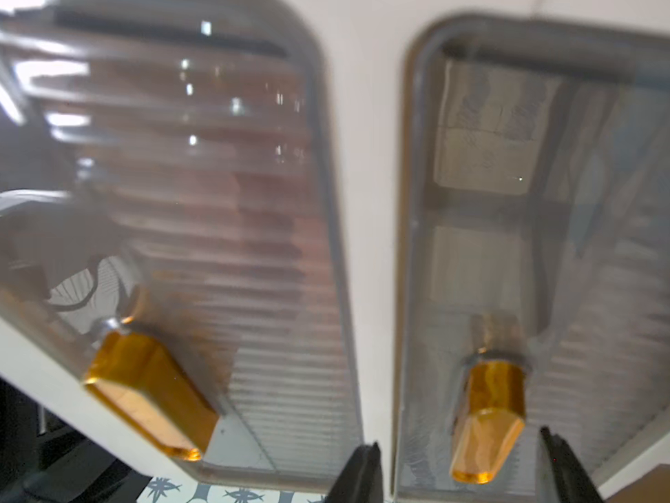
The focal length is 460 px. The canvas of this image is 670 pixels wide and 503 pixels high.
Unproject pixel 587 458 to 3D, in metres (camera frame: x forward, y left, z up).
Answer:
(0.113, -0.065, -0.050)

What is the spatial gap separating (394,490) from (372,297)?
100 millimetres

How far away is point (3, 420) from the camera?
0.203 metres

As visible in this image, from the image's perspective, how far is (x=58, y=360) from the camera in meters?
0.116

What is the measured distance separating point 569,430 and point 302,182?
0.280 feet

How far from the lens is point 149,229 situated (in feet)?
0.257

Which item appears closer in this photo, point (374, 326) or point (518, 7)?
point (518, 7)

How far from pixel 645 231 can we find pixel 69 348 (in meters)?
0.110

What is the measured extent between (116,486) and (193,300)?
16.0cm

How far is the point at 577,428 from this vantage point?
0.102 metres

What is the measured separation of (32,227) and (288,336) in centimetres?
4.2

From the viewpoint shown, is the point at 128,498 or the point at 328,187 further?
the point at 128,498

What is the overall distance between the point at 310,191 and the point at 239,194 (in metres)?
0.010

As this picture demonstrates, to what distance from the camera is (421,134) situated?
5.4 centimetres

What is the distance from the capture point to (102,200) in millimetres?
75

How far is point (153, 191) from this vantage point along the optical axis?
0.072 metres

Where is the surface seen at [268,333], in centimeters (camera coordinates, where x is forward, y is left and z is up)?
(9.4, 1.1, -1.4)

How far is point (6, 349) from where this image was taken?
112 mm

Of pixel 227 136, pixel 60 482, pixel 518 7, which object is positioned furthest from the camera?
pixel 60 482

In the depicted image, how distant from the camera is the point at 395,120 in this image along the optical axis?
5.3 centimetres

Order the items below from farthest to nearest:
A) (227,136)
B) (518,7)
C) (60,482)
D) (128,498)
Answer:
(128,498), (60,482), (227,136), (518,7)

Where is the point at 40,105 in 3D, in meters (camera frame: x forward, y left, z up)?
(0.065, 0.034, 0.017)
